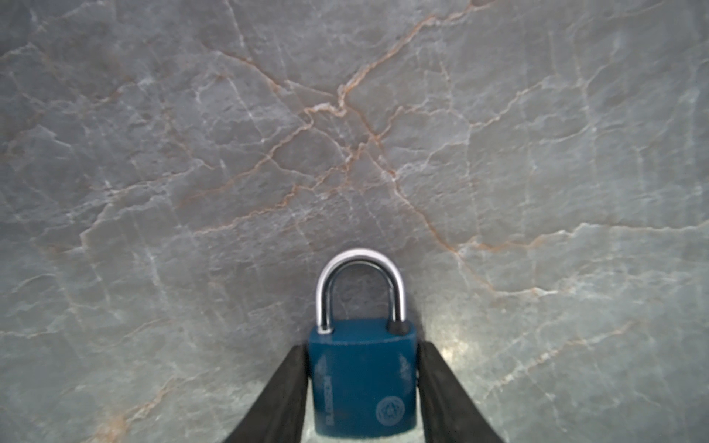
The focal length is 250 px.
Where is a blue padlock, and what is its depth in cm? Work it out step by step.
Pixel: (360, 353)
Opposite edges: (308, 343), (416, 343)
Apparent size = 416 - 308 = 108 px
Real size ≈ 3.7 cm
Distance from the camera = focal length * real size / apparent size = 250 * 3.7 / 108 = 8.6 cm
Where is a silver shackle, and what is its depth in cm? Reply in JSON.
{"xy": [358, 256], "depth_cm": 8.8}
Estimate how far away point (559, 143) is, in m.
0.09
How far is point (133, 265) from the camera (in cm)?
9.4
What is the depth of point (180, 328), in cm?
9.7
